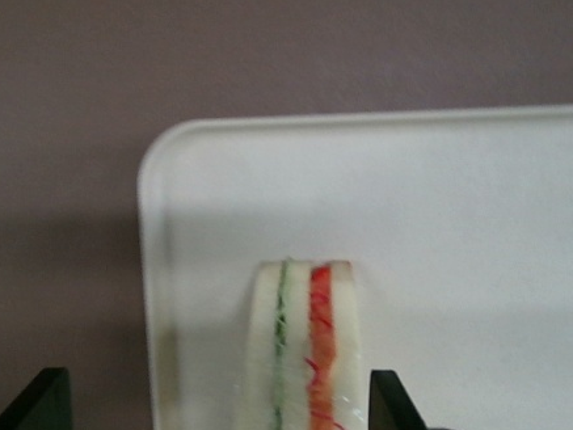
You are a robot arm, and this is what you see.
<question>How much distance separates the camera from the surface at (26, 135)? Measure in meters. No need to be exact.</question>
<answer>Around 0.27 meters.</answer>
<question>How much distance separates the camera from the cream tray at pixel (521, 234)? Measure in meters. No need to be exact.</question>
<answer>Around 0.27 meters.</answer>
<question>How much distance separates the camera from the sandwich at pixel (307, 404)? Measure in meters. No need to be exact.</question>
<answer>Around 0.22 meters.</answer>
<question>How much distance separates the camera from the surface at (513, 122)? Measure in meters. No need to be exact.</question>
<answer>Around 0.27 meters.</answer>
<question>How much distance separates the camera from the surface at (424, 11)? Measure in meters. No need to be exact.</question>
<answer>Around 0.26 meters.</answer>
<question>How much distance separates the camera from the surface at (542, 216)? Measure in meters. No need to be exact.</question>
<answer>Around 0.27 meters.</answer>
